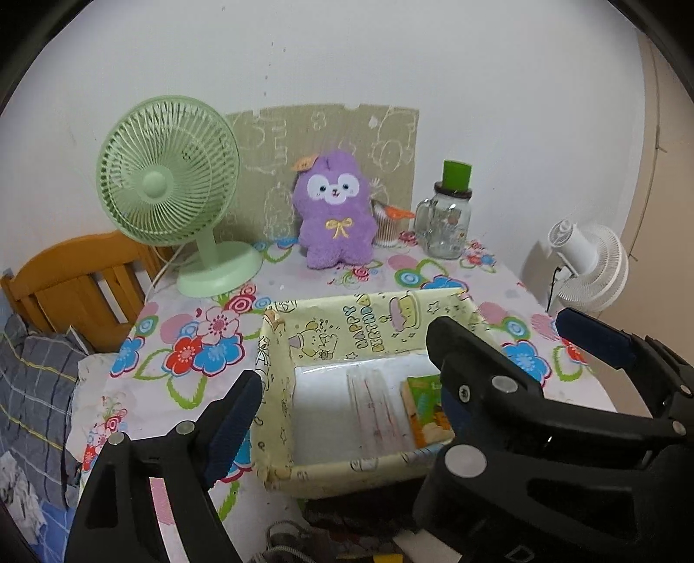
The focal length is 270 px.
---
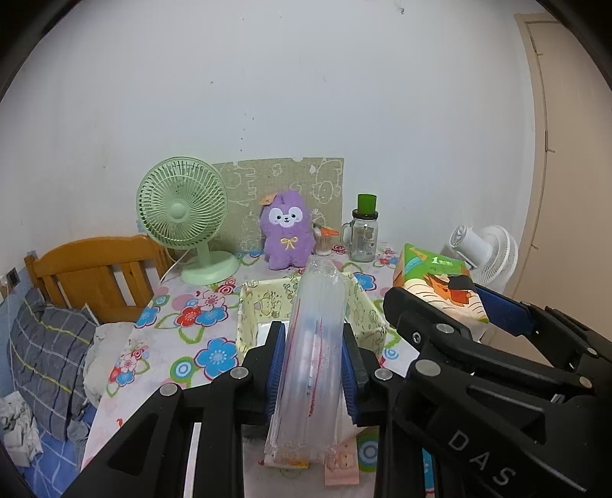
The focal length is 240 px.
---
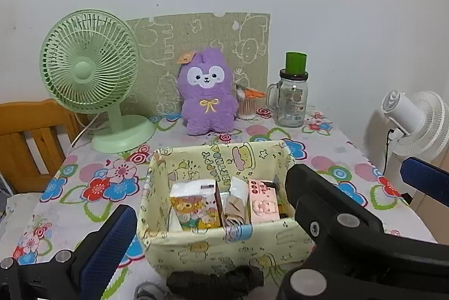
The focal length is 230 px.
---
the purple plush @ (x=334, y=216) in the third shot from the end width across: 137 mm
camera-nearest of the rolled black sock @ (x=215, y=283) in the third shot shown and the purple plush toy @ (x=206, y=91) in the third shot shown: the rolled black sock
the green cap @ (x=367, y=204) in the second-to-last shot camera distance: 604 mm
